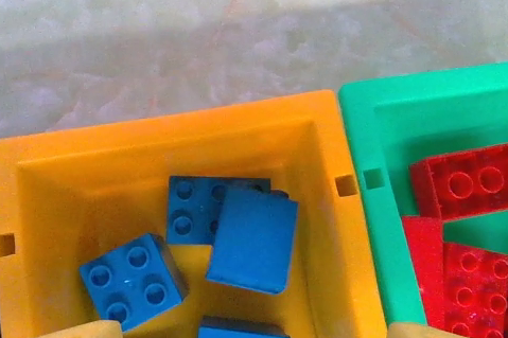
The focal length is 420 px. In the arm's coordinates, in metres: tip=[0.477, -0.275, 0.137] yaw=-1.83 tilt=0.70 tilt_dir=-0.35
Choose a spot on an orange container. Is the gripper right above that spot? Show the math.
Orange container: pixel (361, 283)
Going straight down, the gripper lands at: (240, 293)
Gap right in the image: about 0.038 m
Gap up in the image: about 0.006 m
Image right, in the arm's axes = (cos(yaw), sin(yaw)) = (cos(-1.83), sin(-1.83)) = (-0.256, -0.967)
Image up, in the arm's axes = (-sin(yaw), cos(yaw)) = (0.967, -0.256)
Move = gap right * image right + gap up * image up = 0.038 * (-0.256, -0.967) + 0.006 * (0.967, -0.256) = (-0.004, -0.038) m
Goal = tip + move = (0.477, -0.275) + (-0.004, -0.038) = (0.473, -0.313) m
Distance to move = sqrt((-0.004)^2 + (-0.038)^2) = 0.038 m
Lined up (within 0.02 m)? 0.038 >= 0.02, so no
